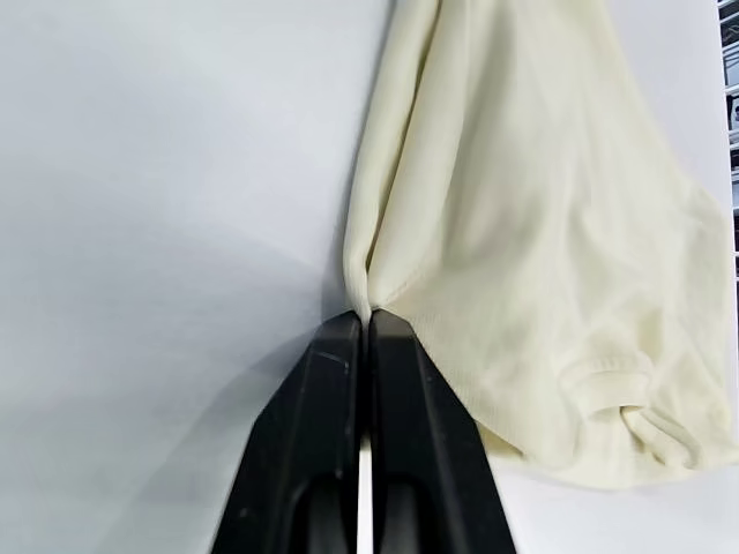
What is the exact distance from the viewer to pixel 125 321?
69mm

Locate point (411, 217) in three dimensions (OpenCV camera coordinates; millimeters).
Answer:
(12, -22, 96)

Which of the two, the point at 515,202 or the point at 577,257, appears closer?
the point at 515,202

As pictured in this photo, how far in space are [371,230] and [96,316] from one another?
62 millimetres

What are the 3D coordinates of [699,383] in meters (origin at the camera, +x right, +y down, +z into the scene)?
(0.210, 0.056, 0.221)

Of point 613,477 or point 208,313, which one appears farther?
point 613,477

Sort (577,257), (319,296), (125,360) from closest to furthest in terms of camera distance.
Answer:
(125,360)
(319,296)
(577,257)

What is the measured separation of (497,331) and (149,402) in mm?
91

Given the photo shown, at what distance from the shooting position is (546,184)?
12.5 cm

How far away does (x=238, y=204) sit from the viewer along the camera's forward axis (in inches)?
3.14

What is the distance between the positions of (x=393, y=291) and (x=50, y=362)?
0.243 feet

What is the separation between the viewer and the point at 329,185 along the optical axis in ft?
0.315

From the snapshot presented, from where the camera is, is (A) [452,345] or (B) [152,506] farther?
(A) [452,345]

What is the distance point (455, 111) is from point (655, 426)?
7.63 inches

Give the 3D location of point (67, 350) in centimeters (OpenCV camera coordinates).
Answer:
(-5.5, 1.0, 6.4)

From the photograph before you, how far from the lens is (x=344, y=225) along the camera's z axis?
99 mm

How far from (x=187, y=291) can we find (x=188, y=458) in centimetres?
3.6

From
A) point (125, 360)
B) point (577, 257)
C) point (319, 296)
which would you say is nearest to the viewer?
point (125, 360)

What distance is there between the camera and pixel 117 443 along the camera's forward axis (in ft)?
0.225

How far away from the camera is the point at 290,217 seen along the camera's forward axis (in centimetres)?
8.8

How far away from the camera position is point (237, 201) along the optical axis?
0.080m

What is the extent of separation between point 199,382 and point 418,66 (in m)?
0.103

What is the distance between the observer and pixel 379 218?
96mm
